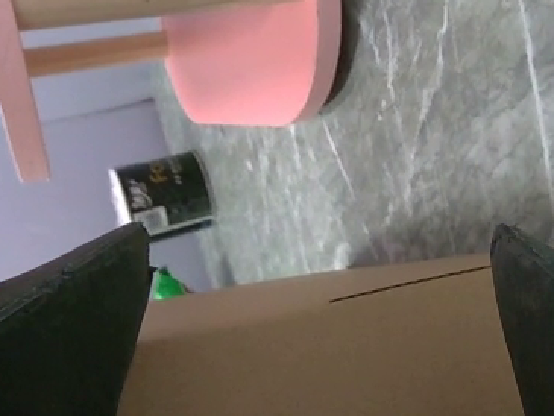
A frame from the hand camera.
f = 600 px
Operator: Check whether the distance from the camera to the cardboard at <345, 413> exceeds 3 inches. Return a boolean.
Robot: True
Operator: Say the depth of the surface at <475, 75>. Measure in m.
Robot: 0.262
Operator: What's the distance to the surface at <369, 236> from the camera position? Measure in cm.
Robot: 39.6
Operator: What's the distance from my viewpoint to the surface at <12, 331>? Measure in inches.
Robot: 3.7
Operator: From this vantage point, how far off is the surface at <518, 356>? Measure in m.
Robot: 0.127
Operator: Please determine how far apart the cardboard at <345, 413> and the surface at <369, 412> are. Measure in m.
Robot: 0.006
